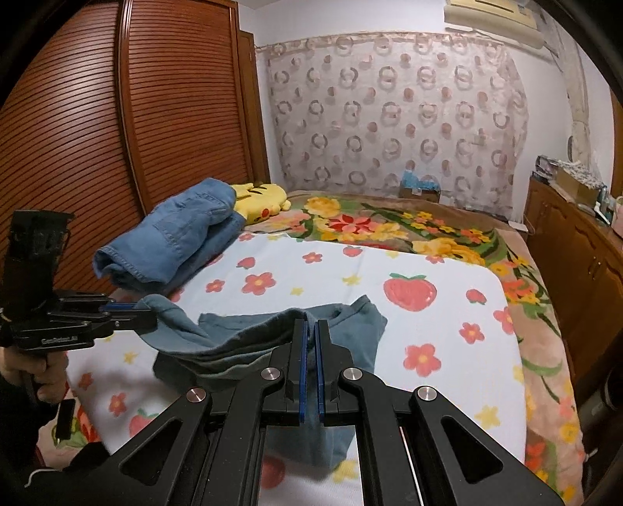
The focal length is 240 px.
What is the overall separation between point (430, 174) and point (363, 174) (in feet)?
1.943

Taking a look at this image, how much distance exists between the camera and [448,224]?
1125mm

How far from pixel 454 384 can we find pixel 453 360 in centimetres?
2.9

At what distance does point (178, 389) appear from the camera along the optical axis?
0.217 meters

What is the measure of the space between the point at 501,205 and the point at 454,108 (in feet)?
2.794

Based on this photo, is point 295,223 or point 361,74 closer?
point 295,223

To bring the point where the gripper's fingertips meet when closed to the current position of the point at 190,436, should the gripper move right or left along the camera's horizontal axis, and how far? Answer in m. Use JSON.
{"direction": "left", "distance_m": 0.032}

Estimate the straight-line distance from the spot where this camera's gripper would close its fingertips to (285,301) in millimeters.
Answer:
197

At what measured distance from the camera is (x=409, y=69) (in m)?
1.336

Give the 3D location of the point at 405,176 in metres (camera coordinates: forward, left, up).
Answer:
(1.828, -0.788, 0.738)

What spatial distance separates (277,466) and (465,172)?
6.877ft

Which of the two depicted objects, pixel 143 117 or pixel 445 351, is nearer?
pixel 445 351

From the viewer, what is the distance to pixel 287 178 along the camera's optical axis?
2.385m

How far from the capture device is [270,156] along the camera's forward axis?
7.359 ft

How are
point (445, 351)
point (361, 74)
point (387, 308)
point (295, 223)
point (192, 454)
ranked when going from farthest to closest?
point (361, 74), point (295, 223), point (387, 308), point (445, 351), point (192, 454)

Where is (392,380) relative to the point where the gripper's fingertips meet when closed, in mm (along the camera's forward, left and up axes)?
(79, -78, -71)

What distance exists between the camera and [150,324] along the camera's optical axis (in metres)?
0.185

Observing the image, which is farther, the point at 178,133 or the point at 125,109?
the point at 178,133

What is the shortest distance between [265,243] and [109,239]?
0.683m

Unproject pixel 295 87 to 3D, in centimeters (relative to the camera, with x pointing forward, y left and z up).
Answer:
(179.1, 12.0, 160.6)

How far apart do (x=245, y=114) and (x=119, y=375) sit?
140.0 cm

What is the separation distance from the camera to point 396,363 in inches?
8.79

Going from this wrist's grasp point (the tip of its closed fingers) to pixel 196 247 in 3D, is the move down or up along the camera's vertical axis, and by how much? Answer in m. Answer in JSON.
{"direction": "up", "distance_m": 0.069}

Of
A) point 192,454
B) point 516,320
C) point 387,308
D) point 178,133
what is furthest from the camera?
point 178,133

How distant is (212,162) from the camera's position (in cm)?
108.4

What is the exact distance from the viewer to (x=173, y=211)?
0.402 meters

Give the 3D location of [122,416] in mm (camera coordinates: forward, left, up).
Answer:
(177, 209, -167)
